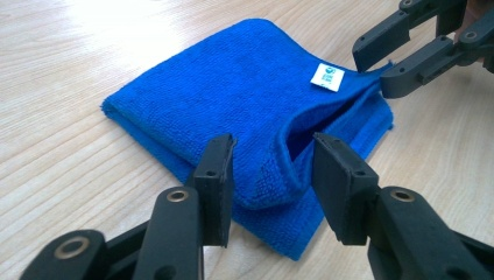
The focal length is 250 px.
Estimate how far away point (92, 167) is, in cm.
14.6
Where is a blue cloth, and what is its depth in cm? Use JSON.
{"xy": [232, 86], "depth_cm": 17.4}
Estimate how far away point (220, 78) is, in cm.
17.6
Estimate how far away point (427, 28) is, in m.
0.298
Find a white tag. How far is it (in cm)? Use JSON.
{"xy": [327, 76], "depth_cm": 19.6}
